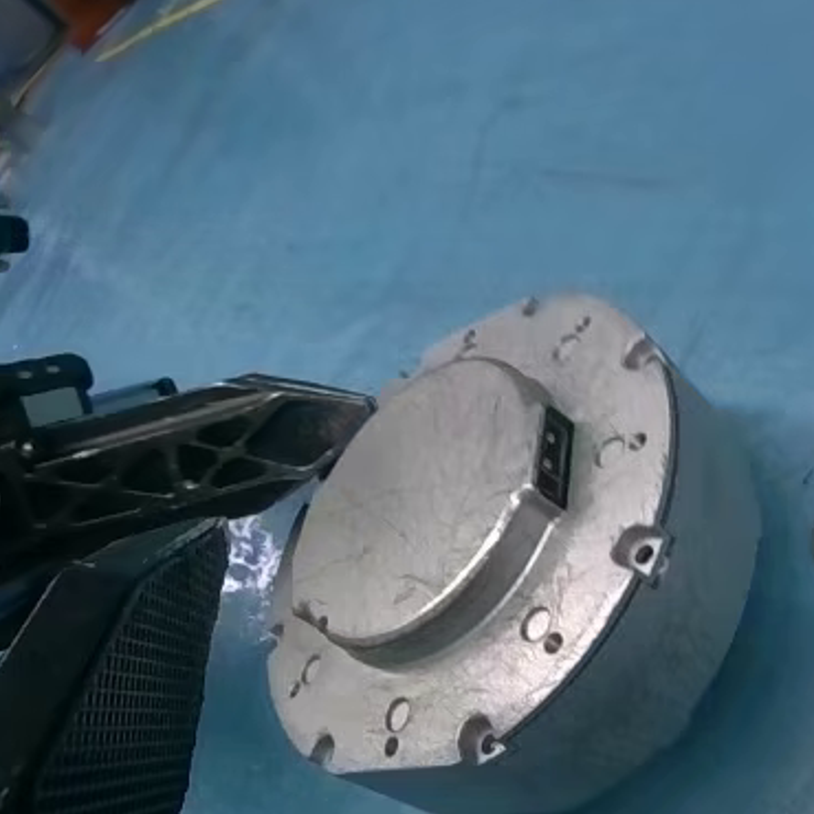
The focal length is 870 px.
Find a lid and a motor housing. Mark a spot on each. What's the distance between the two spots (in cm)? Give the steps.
Lid: at (456, 526), depth ≈ 13.7 cm
Motor housing: at (678, 625), depth ≈ 12.7 cm
Offset in the image plane ≈ 3.5 cm
Depth offset = 13.7 - 12.7 = 1.0 cm
Total distance = sqrt(offset in the image plane^2 + depth offset^2) = sqrt(3.5^2 + 1.0^2) = 3.6 cm
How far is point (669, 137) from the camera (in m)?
0.228
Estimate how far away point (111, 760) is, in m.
0.069
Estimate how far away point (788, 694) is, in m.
0.140
